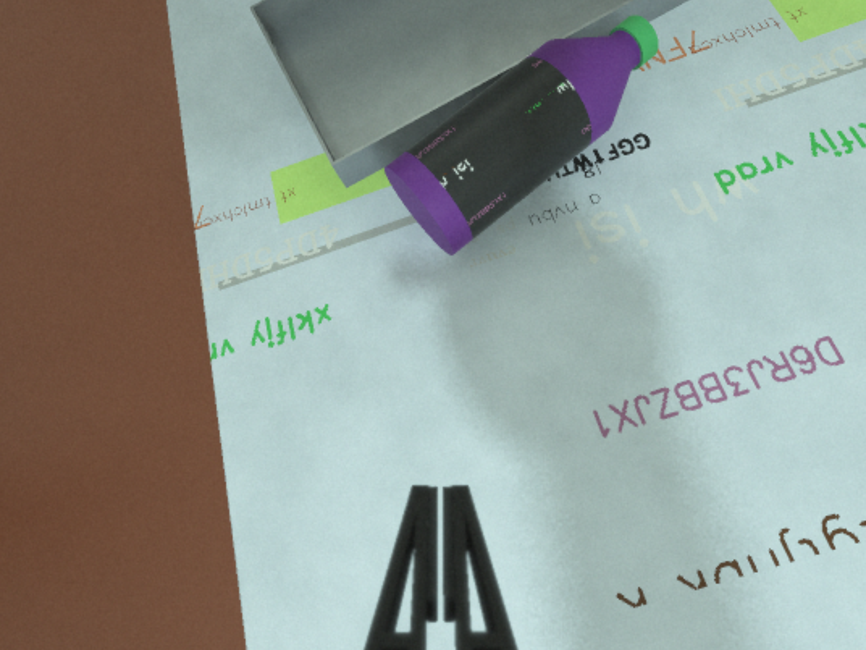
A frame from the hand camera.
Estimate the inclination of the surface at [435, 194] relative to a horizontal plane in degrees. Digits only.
26
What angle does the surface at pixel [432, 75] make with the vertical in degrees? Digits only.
90
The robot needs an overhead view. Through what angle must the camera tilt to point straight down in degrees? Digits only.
19
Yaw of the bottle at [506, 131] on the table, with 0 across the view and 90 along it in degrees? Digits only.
38
